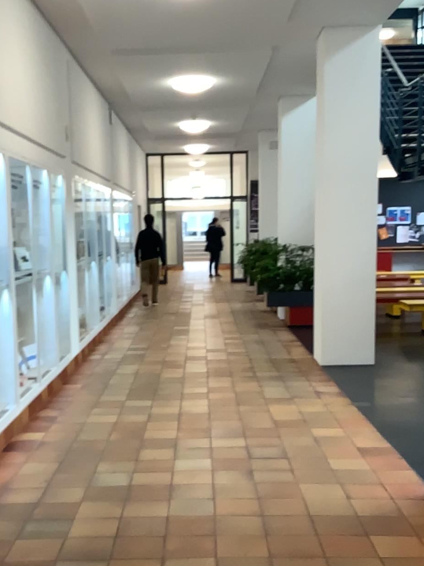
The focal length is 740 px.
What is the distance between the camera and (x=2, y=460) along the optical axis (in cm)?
478

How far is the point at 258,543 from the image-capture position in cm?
353

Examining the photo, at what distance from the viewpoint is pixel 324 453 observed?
4.87m

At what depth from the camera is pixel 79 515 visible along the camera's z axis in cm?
387

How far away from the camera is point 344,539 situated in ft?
11.7

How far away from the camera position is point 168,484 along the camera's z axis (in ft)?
14.2

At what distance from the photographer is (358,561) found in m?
3.34
